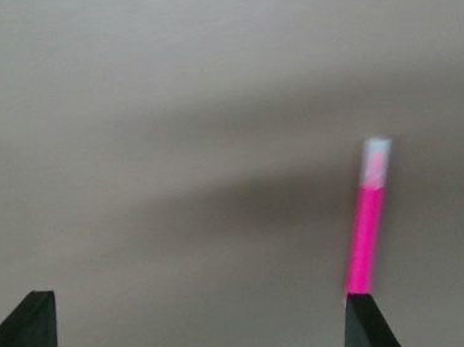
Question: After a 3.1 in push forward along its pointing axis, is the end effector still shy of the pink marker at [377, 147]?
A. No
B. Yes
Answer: B. Yes

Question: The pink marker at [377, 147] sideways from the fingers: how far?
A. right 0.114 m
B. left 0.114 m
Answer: A. right 0.114 m

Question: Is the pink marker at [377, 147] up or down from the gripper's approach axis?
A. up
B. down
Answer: A. up

